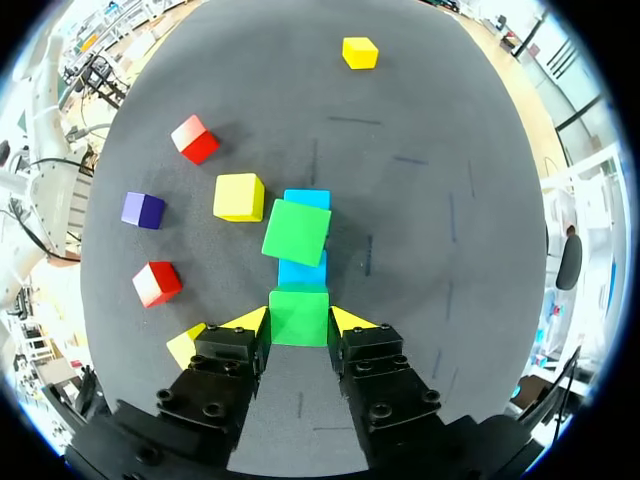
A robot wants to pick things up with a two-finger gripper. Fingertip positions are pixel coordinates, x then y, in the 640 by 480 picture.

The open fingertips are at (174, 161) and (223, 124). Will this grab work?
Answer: Yes

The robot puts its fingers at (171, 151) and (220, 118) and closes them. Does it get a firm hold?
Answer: Yes

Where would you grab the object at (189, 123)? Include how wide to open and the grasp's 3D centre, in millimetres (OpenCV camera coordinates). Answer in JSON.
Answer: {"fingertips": [[179, 162], [219, 126]], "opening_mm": 52, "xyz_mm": [-102, -85, 170]}

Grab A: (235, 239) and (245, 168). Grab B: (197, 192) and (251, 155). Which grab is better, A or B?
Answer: A

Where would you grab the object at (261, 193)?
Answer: [[207, 219], [284, 179]]

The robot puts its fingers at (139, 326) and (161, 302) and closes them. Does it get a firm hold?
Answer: No

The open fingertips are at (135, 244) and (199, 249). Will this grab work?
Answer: No

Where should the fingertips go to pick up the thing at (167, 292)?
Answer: [[147, 254], [183, 314]]

